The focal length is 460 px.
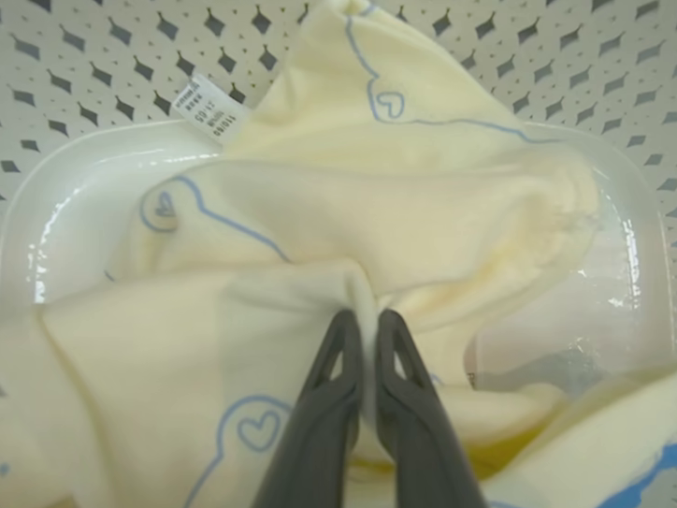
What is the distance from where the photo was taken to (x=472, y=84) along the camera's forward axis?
5.55 inches

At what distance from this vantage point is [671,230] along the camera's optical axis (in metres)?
0.150

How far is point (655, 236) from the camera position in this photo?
15.5 cm

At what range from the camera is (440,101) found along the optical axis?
144mm

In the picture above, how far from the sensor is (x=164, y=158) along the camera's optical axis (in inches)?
7.03

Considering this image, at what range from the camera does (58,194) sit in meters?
0.184

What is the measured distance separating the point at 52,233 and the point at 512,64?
0.177 metres

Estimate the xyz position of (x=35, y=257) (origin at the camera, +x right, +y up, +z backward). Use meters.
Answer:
(-0.117, -0.002, -0.185)

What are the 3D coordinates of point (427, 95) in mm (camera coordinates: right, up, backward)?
(28, 49, -143)

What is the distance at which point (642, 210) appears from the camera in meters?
0.157

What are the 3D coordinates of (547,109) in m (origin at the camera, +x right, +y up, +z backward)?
(0.071, 0.049, -0.151)

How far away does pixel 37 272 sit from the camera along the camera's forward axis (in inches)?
7.30

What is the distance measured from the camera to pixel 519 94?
0.481 feet
